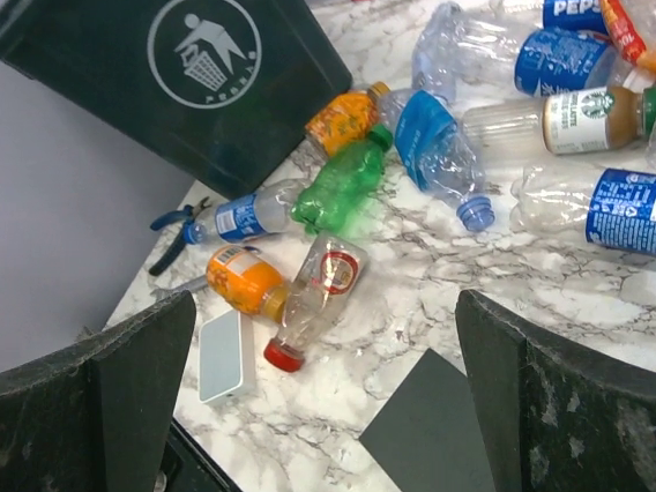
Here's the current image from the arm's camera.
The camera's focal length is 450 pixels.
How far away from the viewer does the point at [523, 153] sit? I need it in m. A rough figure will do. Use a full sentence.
The point at [523, 153] sits 0.43 m from the camera.
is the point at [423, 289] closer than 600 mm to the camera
yes
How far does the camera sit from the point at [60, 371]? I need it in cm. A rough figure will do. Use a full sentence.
The point at [60, 371] is at a depth of 9 cm.
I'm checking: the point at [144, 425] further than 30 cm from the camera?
no
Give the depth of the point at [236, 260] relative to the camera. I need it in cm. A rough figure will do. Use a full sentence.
The point at [236, 260] sits 53 cm from the camera.
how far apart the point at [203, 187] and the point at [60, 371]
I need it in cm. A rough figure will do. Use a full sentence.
A straight line from the point at [203, 187] to the point at [60, 371] would be 72 cm long.
